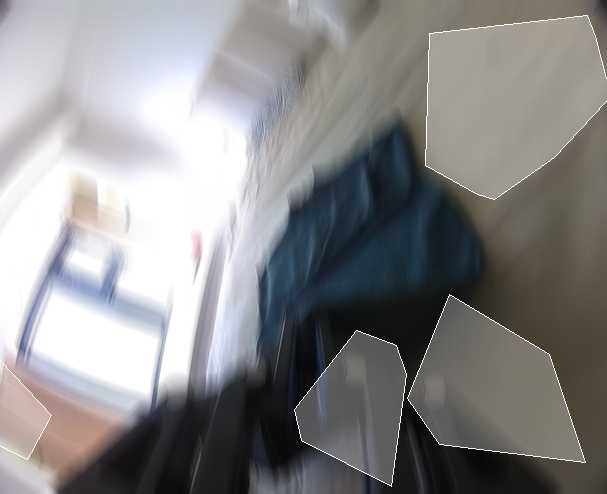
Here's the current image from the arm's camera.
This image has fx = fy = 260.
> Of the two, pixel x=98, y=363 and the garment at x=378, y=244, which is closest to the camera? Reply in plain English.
It's the garment at x=378, y=244.
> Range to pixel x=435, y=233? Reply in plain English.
Roughly 25.2 cm from the viewpoint.
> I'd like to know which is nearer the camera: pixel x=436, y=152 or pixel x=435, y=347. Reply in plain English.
Pixel x=435, y=347 is the nearer one.
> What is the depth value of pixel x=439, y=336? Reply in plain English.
Roughly 21.3 cm from the viewpoint.
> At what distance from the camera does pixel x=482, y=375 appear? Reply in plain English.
It's 15.9 cm away.
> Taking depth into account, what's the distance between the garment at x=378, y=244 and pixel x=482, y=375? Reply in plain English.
Estimated: 22.1 cm.
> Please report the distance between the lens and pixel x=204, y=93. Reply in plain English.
Close to 163.5 cm.
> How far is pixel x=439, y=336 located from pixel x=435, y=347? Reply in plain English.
About 1.1 cm apart.
